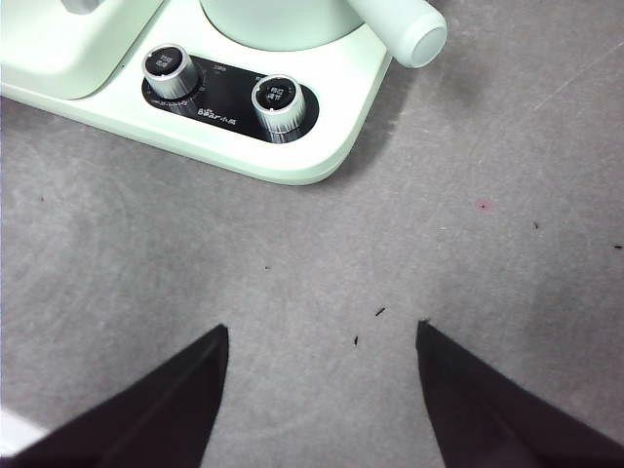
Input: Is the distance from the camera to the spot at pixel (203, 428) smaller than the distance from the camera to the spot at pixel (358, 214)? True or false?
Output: true
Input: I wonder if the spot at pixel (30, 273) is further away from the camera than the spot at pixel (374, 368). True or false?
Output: true
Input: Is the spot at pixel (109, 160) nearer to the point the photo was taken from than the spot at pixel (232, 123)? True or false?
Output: false
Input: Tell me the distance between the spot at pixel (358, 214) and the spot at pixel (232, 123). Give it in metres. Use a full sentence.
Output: The spot at pixel (232, 123) lies at a distance from the spot at pixel (358, 214) of about 0.111 m.
